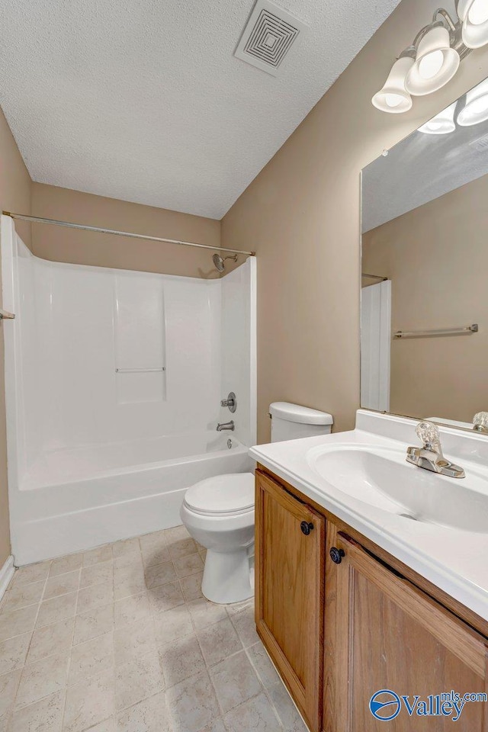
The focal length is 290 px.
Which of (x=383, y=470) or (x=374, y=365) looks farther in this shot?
(x=374, y=365)

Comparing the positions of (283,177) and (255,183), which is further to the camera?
(255,183)

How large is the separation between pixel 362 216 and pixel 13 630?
7.47 ft

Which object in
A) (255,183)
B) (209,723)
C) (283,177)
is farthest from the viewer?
(255,183)

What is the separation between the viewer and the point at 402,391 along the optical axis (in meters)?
1.11

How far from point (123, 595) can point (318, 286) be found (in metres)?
1.80

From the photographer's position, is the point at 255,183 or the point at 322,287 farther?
the point at 255,183

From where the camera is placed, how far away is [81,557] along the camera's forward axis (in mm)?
1659

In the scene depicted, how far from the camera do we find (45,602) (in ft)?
4.44

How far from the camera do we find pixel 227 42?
4.03 feet

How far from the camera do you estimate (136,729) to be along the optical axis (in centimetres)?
88

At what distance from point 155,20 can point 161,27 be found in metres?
0.03

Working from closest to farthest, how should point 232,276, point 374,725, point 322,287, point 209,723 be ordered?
1. point 374,725
2. point 209,723
3. point 322,287
4. point 232,276

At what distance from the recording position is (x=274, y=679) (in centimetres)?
102

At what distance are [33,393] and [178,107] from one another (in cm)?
196

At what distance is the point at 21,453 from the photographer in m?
1.72

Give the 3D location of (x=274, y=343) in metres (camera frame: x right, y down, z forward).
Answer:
(0.20, -0.15, 1.96)

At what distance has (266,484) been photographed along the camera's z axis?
3.20ft

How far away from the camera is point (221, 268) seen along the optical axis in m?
2.55

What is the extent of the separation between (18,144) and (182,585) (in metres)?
2.71

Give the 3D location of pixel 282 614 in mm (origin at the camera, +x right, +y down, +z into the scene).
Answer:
(123, 790, 929)

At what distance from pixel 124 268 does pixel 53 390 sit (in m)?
1.16

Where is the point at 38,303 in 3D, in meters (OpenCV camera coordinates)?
(-1.55, -0.48, 2.21)
